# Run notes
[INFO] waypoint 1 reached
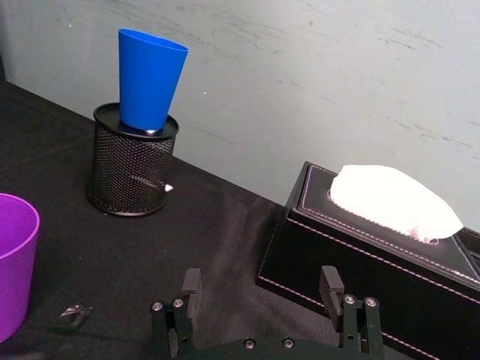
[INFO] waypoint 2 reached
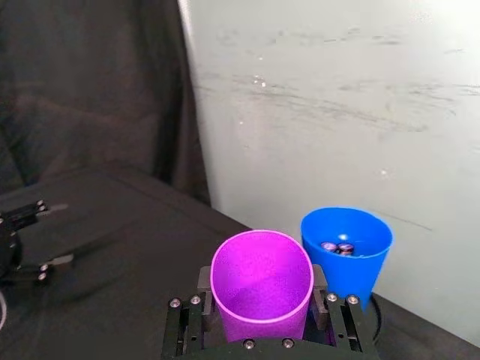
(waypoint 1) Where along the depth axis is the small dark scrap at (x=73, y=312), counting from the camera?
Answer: 212 mm
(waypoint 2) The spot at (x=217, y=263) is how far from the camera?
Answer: 158 mm
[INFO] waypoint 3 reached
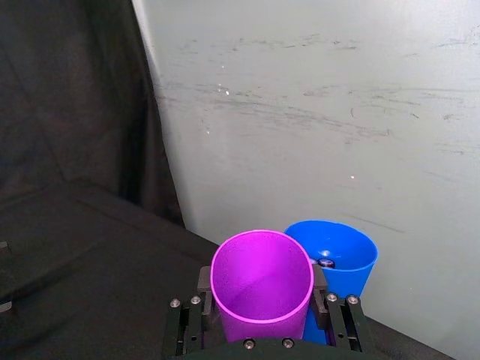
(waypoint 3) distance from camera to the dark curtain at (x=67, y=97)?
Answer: 712 mm
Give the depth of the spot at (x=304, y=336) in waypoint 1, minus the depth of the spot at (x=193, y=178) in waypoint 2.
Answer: -725 mm
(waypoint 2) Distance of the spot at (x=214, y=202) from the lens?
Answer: 1105 mm
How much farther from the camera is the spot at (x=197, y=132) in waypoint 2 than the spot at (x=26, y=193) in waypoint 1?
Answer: 644 mm
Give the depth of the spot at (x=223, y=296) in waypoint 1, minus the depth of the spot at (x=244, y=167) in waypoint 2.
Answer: -630 mm
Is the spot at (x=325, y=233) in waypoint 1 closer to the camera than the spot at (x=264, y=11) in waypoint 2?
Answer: yes
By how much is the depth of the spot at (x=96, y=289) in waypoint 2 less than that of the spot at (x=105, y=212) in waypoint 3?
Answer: 203 mm
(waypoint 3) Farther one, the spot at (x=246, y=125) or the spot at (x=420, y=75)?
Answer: the spot at (x=246, y=125)
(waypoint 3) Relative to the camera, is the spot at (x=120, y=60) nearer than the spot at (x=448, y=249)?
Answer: no
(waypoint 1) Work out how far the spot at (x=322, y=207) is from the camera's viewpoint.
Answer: 269 mm
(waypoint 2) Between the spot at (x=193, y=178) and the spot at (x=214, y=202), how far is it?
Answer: 162 mm
